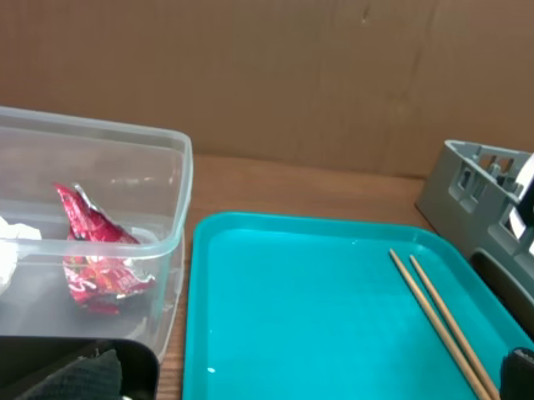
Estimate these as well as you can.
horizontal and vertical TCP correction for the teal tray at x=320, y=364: 0.3 in to the right, 6.3 in down
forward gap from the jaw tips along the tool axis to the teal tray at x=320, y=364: 6.2 in
